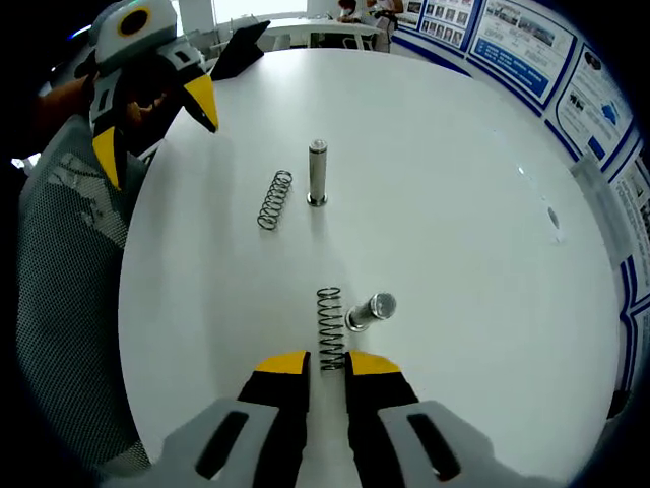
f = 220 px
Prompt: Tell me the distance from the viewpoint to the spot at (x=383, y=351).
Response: approximately 5.0 in

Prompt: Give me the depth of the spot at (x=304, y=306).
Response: approximately 5.4 in

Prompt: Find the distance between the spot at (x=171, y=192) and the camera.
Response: approximately 6.8 in

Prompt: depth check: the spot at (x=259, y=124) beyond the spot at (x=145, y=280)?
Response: yes

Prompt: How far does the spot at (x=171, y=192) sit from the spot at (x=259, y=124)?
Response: approximately 5.1 in

